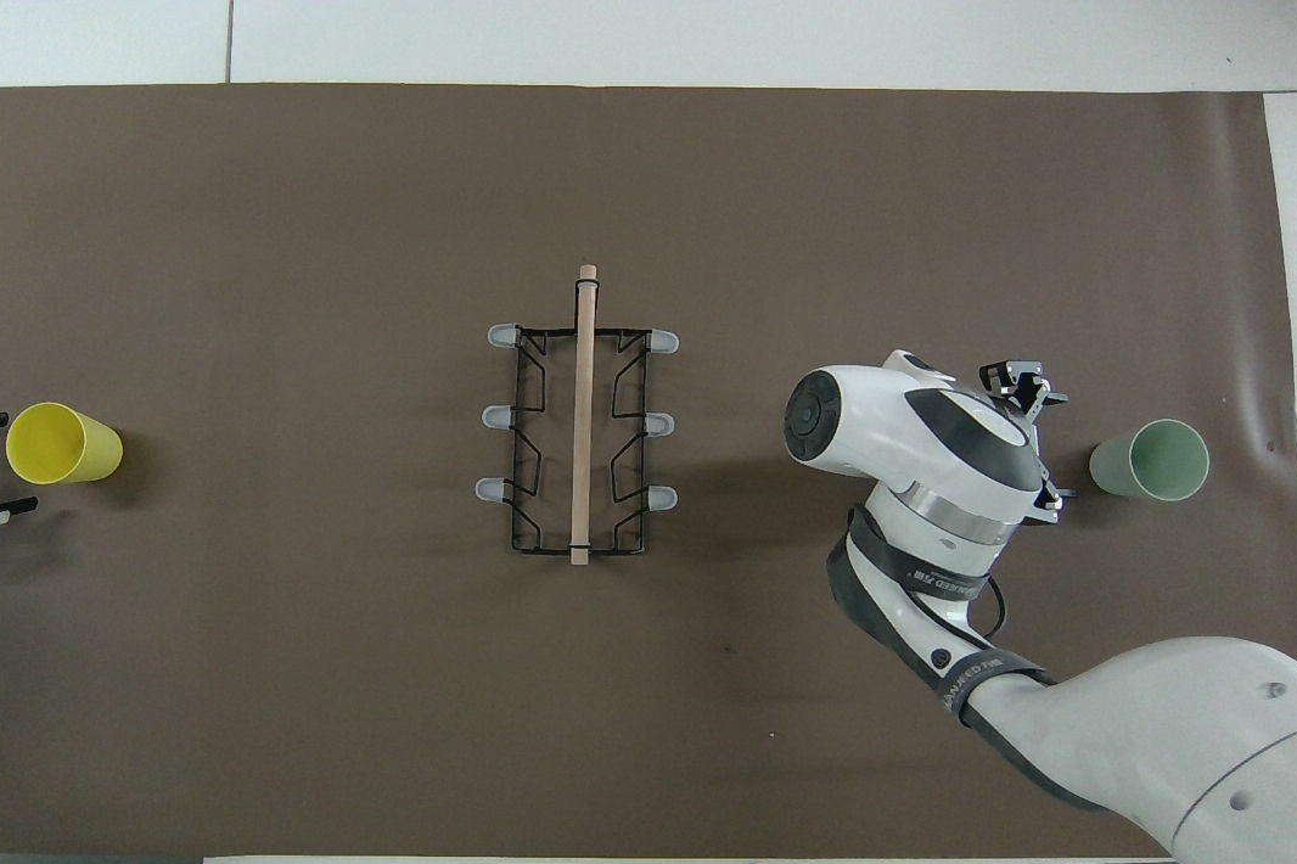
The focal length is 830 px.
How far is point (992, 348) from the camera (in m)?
0.87
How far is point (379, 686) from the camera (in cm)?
83.3
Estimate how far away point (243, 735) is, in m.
0.82
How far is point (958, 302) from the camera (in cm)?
87.7
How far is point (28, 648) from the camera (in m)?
0.84
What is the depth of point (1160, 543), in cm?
84.5
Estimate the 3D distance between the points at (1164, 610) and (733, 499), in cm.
44.8
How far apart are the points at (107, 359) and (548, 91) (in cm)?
54.2
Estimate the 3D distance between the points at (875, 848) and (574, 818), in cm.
29.5
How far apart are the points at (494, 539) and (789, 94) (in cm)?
56.9
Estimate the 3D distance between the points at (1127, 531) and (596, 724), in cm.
57.0
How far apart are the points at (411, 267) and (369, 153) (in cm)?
13.3
